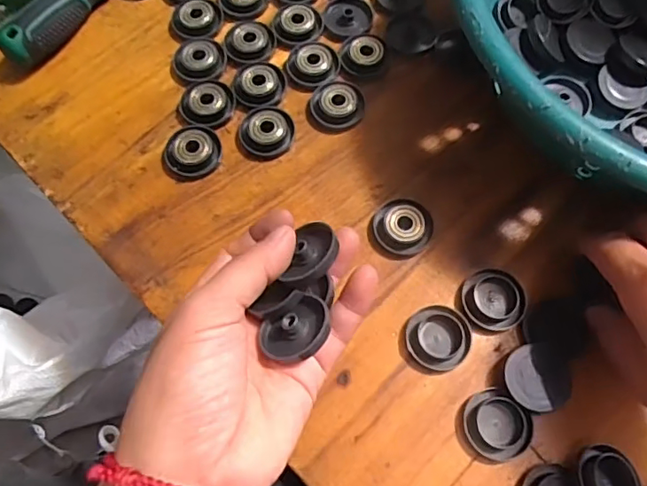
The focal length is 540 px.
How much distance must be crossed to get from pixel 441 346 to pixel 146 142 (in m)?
0.207

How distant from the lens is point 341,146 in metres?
0.321

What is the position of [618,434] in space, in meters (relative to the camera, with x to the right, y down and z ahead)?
(0.142, 0.092, 0.260)

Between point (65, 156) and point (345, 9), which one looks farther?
point (345, 9)

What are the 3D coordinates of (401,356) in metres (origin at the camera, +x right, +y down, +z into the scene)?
(0.040, 0.059, 0.277)

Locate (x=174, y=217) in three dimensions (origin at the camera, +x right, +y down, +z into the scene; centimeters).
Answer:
(-8.4, -1.4, 30.5)

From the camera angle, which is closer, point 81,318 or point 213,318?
point 213,318

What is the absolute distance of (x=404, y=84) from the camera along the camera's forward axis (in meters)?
0.340

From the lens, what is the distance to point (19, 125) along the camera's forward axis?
0.325m

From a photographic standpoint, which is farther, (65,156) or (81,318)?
(81,318)

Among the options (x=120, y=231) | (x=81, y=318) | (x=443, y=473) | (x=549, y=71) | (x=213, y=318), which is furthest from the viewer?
(x=81, y=318)

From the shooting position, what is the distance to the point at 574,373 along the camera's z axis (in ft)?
0.885

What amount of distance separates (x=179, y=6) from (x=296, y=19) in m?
0.077

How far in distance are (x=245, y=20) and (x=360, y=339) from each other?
0.223 m

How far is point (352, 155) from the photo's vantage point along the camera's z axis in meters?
0.320

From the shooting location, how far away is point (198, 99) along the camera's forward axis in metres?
0.324

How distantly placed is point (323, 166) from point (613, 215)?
162mm

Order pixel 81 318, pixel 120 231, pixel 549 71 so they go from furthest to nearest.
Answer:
pixel 81 318 → pixel 549 71 → pixel 120 231

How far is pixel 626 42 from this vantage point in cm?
33.5

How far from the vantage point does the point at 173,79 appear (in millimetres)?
339

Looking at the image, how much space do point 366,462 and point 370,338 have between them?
0.197 ft

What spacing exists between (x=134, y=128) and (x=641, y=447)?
32.2 centimetres

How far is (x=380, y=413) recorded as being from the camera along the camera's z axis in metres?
0.268
